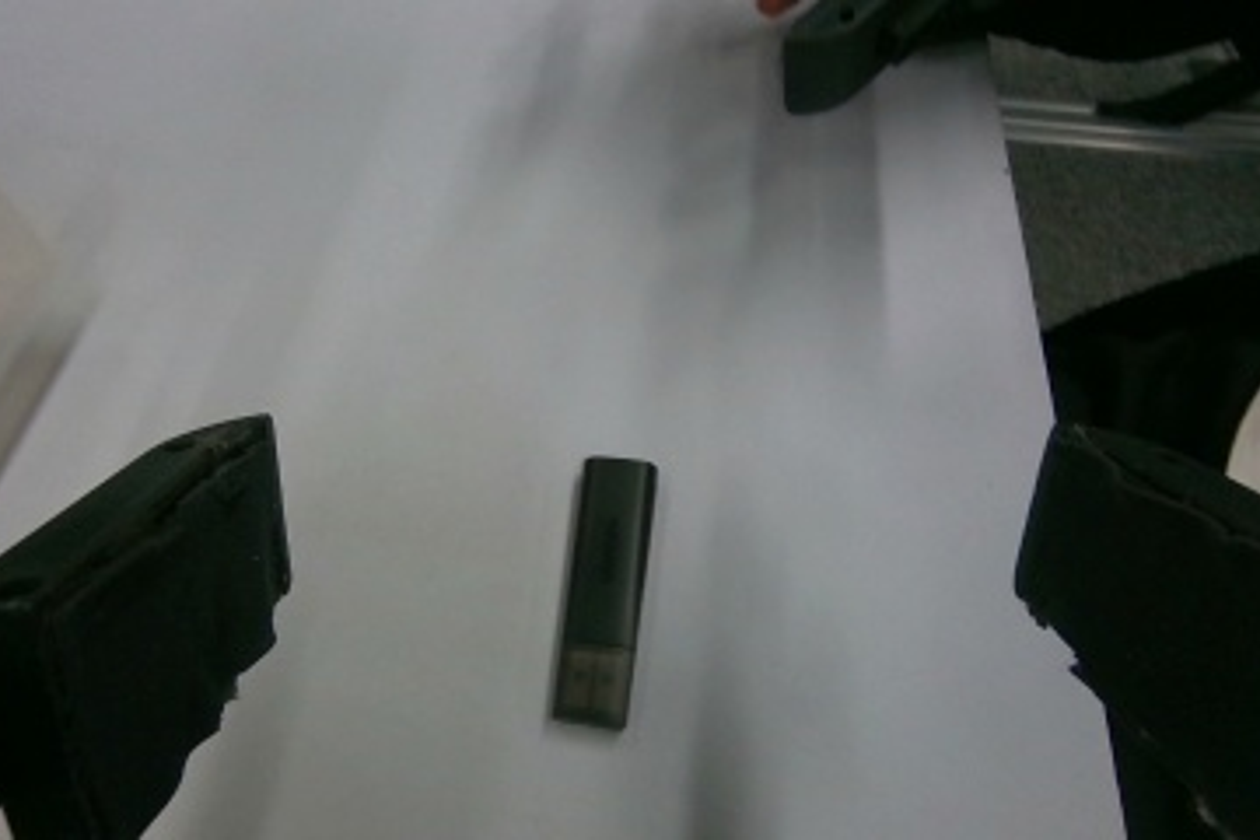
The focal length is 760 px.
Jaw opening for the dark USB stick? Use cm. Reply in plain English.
I'd say 1.6 centimetres.
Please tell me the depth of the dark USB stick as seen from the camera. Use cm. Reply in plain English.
18.0 centimetres from the camera.
